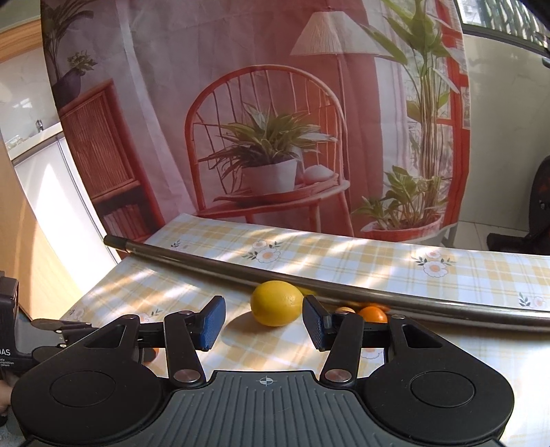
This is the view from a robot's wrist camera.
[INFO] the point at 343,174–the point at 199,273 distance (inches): 18.4
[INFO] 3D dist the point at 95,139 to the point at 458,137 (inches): 41.1
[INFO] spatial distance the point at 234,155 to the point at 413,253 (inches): 17.8
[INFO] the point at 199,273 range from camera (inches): 16.1
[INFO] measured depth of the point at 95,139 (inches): 20.1
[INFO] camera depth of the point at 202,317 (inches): 3.9
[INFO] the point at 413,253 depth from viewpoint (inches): 13.5
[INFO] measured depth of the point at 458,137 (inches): 23.2
